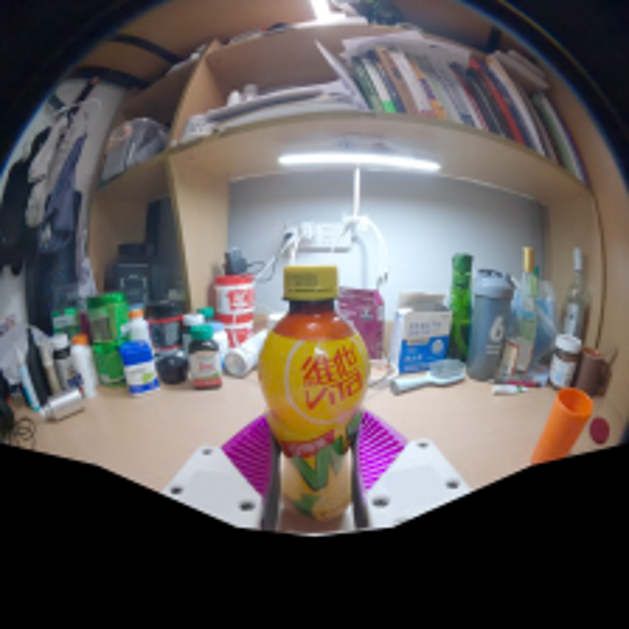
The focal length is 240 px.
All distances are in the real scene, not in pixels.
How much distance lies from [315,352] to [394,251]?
659mm

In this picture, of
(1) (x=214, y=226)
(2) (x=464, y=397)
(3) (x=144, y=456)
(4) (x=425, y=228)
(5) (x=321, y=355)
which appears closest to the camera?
(5) (x=321, y=355)

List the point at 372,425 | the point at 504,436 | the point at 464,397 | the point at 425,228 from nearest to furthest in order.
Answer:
the point at 372,425 → the point at 504,436 → the point at 464,397 → the point at 425,228

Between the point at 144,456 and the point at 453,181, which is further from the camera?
the point at 453,181

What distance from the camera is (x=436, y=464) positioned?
0.238 feet

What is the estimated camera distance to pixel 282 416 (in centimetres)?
9.4

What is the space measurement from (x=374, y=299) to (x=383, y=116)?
1.154 feet

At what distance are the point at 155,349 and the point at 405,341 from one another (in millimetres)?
526

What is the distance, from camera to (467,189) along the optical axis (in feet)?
1.91

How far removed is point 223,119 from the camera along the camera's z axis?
10.13 inches

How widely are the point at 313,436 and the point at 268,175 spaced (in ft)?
2.56

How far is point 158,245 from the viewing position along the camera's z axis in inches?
29.25

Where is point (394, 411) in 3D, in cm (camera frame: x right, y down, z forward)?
(12.0, 15.1, 34.2)

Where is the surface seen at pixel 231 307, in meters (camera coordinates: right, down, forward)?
(-0.199, -0.013, 0.558)

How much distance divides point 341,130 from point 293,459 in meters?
0.44

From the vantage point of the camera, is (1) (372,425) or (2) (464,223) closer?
(1) (372,425)

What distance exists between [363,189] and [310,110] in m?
0.40

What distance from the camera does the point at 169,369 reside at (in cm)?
38.3

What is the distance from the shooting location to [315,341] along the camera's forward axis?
9.0 centimetres

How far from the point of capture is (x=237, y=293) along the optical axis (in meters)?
0.56

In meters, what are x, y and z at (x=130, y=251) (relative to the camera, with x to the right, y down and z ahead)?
(-0.490, -0.163, 0.493)

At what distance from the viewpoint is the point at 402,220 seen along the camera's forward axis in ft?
2.14

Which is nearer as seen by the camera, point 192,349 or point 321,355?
point 321,355
